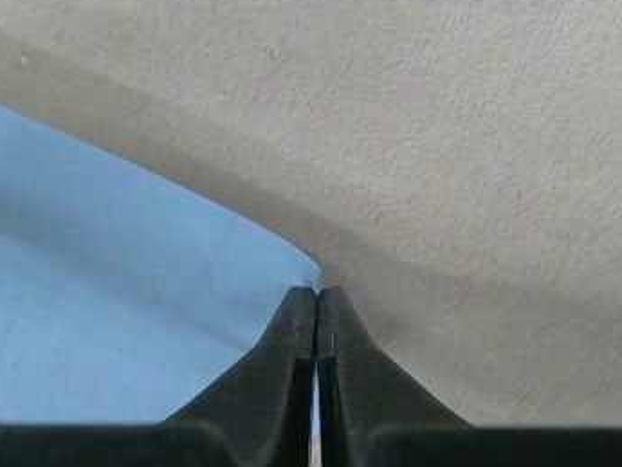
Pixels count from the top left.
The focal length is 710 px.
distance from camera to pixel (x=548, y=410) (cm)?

17.8

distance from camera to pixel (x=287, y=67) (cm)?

16.6

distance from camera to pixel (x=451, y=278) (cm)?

17.3

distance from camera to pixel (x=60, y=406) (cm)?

19.8

